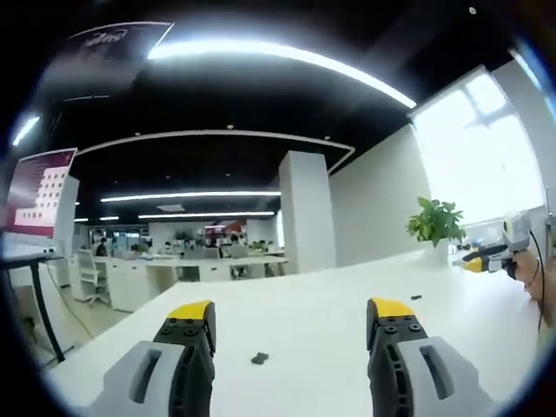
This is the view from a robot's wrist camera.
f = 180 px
Q1. Work out how far the long white table at (313, 331) is from the camera's viewpoint.
a: 0.55 m
b: 0.19 m
c: 0.33 m
d: 0.93 m
A1. c: 0.33 m

Q2. Is the potted plant at (437, 222) in excess of 0.5 m from the lens?
a: Yes
b: No
A2. a: Yes

Q3. Which is the more distant of the point at (254, 344) and the pillar at (306, 212)?
a: the point at (254, 344)
b: the pillar at (306, 212)
A3. b: the pillar at (306, 212)

Q4. If I'm looking through this camera, how far away is the point at (324, 165)?
a: 1.29 m
b: 4.43 m
c: 2.93 m
d: 1.94 m
A4. c: 2.93 m

Q5. Does the camera see the point at (309, 326) from a shorter distance than the point at (314, 213)?
a: Yes
b: No
A5. a: Yes

Q6. Given the point at (188, 82) and the point at (222, 207), return the one farther from the camera.
a: the point at (188, 82)
b: the point at (222, 207)
A6. b: the point at (222, 207)

Q7. How distant is the point at (188, 82) from the long white table at (313, 331)?
a: 5.78 m
b: 2.18 m
c: 3.55 m
A7. b: 2.18 m

Q8. How much distance separates the camera from the point at (412, 138)?
a: 1.82 m
b: 0.79 m
c: 1.20 m
A8. a: 1.82 m

